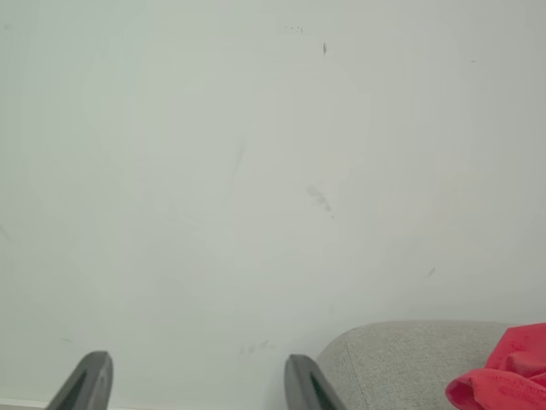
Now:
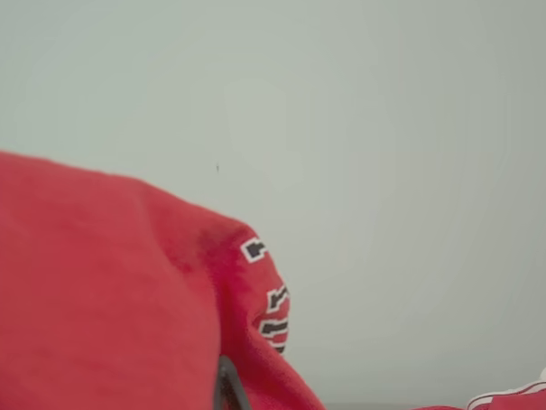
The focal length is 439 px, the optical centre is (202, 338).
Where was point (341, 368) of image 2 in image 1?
[446, 287]
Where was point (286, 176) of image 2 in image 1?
[406, 56]
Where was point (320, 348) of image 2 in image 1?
[425, 263]
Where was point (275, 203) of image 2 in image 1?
[390, 90]
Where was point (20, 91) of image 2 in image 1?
out of view
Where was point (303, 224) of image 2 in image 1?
[421, 115]
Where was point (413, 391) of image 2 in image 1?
[525, 315]
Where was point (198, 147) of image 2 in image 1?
[305, 22]
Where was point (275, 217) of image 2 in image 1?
[389, 106]
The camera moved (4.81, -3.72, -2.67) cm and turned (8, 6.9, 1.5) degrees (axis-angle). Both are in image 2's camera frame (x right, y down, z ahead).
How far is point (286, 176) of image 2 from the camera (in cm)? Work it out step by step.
Same point in image 1: (406, 56)
Lens distortion: too large to triangulate
Depth by eye ~ 55.0 cm
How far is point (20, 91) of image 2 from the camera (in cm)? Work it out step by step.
Same point in image 1: out of view, so can't triangulate
Depth by eye ~ 51.0 cm
